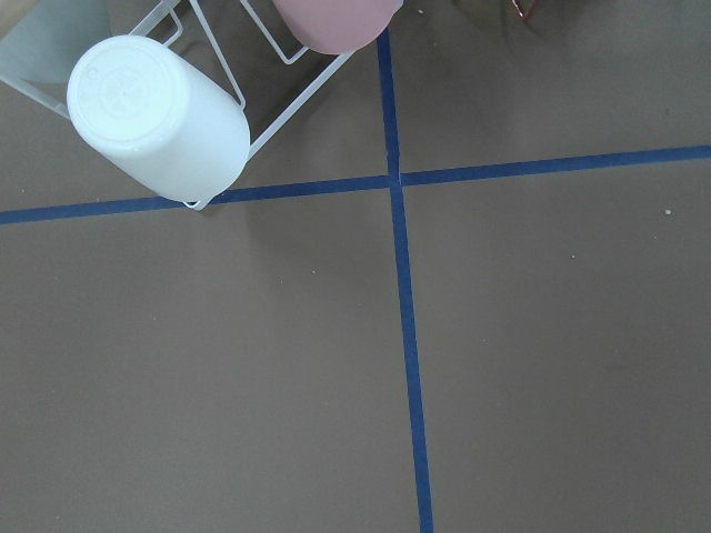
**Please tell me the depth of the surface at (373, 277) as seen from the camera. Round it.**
about 39 cm

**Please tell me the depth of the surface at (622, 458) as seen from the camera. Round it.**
about 38 cm

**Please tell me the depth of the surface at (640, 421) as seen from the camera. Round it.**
about 38 cm

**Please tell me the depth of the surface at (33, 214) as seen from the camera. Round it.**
about 41 cm

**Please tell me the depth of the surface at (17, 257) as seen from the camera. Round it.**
about 41 cm

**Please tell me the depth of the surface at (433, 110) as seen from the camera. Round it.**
about 39 cm

